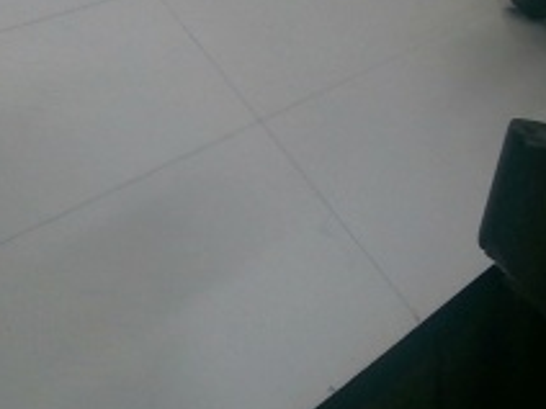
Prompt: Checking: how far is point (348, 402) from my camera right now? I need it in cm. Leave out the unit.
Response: 21.1

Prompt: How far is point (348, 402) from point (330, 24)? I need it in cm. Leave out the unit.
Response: 19.4

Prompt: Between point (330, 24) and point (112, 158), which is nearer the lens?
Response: point (112, 158)

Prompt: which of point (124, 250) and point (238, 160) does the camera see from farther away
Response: point (238, 160)

